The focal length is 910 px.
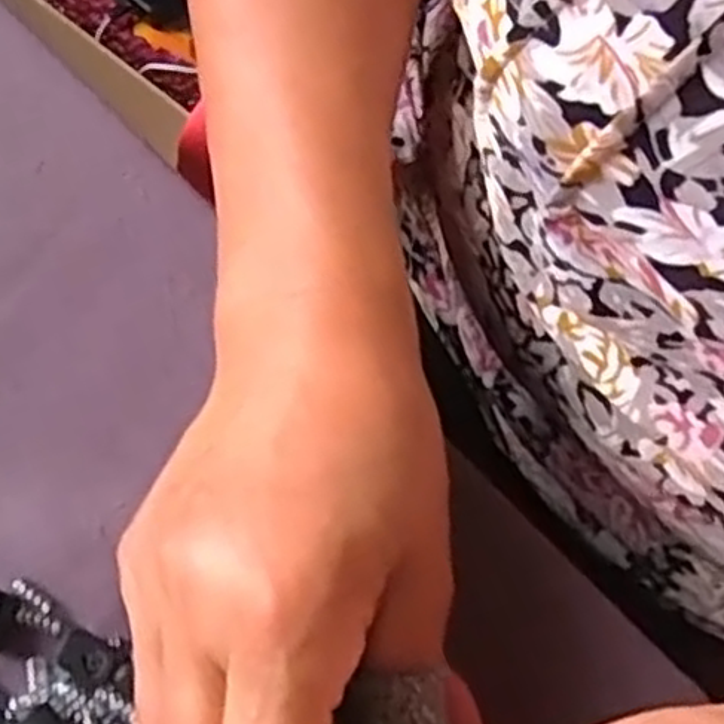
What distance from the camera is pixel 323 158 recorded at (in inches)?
10.25

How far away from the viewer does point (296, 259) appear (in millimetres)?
250

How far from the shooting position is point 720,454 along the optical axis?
271 mm

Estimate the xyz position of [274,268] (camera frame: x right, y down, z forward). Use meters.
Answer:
(-0.025, -0.027, 0.253)

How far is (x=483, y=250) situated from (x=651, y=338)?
73mm

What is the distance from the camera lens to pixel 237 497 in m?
0.21

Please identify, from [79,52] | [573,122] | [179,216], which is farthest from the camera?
[79,52]

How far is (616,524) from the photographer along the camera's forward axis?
36.5cm

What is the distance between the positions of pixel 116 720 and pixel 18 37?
0.22 metres

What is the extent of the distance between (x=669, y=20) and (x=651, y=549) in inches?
8.97

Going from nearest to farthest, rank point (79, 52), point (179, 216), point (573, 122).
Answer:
1. point (573, 122)
2. point (179, 216)
3. point (79, 52)

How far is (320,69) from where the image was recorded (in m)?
0.27

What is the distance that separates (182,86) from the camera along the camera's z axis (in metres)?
0.76

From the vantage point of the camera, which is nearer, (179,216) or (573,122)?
(573,122)

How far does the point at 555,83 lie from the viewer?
0.20 metres

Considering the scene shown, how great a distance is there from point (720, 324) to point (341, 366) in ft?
0.29

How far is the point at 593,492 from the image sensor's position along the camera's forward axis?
36.2cm

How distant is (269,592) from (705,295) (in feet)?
0.39

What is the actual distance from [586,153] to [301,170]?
3.37 inches

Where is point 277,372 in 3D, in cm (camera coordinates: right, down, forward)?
(-2.2, 0.1, 23.7)

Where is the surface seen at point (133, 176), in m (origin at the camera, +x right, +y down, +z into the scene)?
(-0.078, -0.063, 0.297)

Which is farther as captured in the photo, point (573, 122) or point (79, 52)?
point (79, 52)
